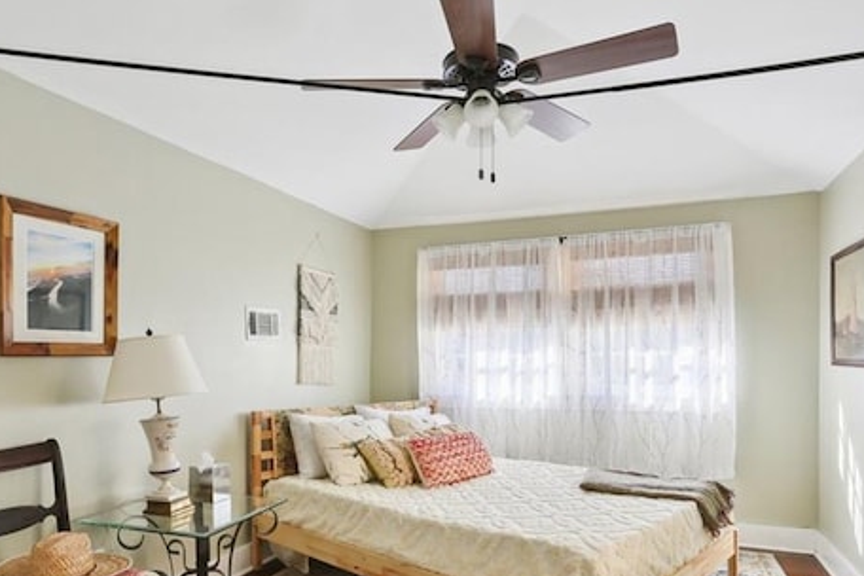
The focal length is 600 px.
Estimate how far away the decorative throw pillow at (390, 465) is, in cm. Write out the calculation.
Edge pixels: (357, 442), (417, 483)
Physical span ≈ 40.8 cm
Span in pixels = √((417 − 357)² + (483 − 442)²) = 73 px
Distance from the camera = focal length × physical span ÷ span in pixels = 600 × 40.8 ÷ 73 = 335.3 cm
